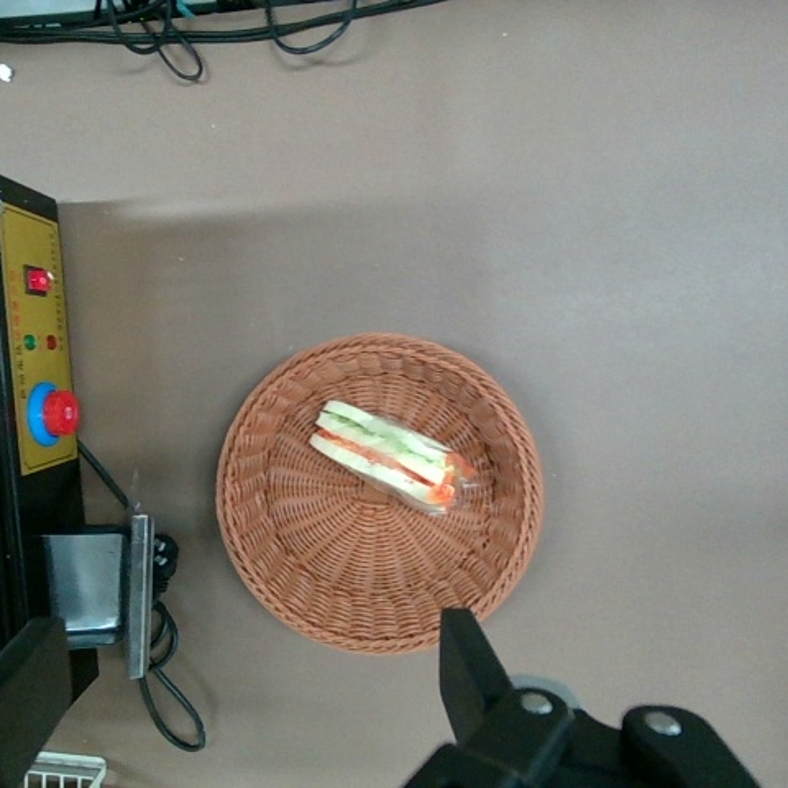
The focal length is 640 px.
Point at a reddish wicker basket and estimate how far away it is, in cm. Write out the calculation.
Pixel: (293, 560)
Edges: (234, 565), (524, 420)
Size in the image = √((524 - 234)² + (565 - 420)²) = 324 px
Physical size ≈ 29.5 cm
Distance from the camera = focal length × physical size / size in the image = 640 × 29.5 / 324 = 58.3 cm
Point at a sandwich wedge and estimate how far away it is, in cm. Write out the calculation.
Pixel: (389, 453)
Edges: (378, 481), (405, 429)
Size in the image = √((405 - 378)² + (481 - 429)²) = 59 px
Physical size ≈ 4.9 cm
Distance from the camera = focal length × physical size / size in the image = 640 × 4.9 / 59 = 53.2 cm
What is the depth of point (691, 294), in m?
0.590
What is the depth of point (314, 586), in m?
0.617
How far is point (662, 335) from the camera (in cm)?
59.5
